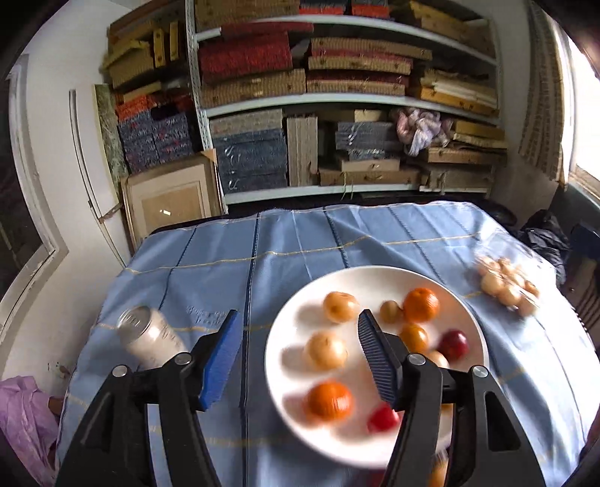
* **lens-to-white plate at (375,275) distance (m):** 0.315
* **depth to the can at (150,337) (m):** 0.196
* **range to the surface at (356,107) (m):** 1.079
